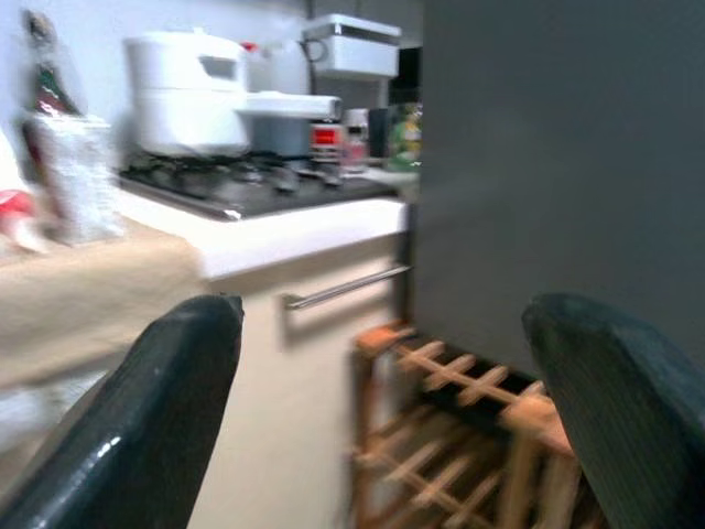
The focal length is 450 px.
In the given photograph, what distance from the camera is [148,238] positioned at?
368 millimetres

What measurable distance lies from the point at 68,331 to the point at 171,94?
1.506ft

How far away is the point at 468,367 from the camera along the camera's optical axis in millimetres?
539

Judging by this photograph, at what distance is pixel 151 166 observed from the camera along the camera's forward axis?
68.4 centimetres

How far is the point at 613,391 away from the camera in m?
0.071

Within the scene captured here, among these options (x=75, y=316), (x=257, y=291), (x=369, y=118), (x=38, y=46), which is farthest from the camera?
(x=369, y=118)

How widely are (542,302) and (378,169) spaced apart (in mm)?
793

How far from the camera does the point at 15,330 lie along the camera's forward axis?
0.285 metres

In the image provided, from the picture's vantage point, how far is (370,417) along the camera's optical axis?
0.610m

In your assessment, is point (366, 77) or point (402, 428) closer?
point (402, 428)

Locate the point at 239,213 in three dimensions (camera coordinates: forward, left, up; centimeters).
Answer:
(45.7, 12.0, 5.3)

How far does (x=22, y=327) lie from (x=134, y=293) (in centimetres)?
7.1

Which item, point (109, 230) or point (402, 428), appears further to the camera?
point (402, 428)

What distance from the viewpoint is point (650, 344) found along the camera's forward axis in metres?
0.069

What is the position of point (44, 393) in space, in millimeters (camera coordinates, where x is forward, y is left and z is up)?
(306, 215, -89)

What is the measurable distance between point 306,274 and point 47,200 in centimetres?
24.1

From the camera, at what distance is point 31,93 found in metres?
0.617

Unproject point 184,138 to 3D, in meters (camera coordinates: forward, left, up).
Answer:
(0.668, 0.258, 0.190)

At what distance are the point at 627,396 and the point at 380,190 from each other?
1.815 ft

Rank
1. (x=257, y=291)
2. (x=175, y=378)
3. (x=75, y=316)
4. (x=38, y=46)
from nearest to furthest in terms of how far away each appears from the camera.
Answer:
(x=175, y=378) < (x=75, y=316) < (x=257, y=291) < (x=38, y=46)

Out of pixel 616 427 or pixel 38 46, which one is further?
pixel 38 46

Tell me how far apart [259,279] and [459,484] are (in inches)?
14.33

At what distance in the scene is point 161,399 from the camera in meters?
0.061
